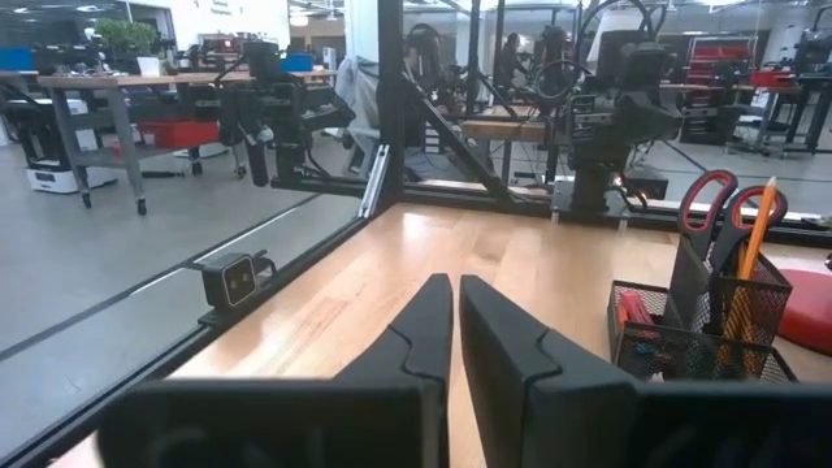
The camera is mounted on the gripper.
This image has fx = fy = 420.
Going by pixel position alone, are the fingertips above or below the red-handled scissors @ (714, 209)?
The fingertips appear below the red-handled scissors @ (714, 209) in the picture.
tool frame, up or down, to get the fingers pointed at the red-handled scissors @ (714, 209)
To aim directly at the red-handled scissors @ (714, 209), the end effector must shift, in its own frame, down.
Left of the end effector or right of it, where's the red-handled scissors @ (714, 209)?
Relative to my fingers, the red-handled scissors @ (714, 209) is on my right.
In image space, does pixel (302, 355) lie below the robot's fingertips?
Yes.
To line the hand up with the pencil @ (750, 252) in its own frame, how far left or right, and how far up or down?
To line the gripper up with the pencil @ (750, 252) in its own frame, it should move 0.270 m right and 0.082 m down.
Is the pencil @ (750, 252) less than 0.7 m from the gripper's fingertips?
yes
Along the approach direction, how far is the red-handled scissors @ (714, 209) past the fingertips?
In the gripper's forward direction, the gap from the tips to the red-handled scissors @ (714, 209) measures 0.267 m.
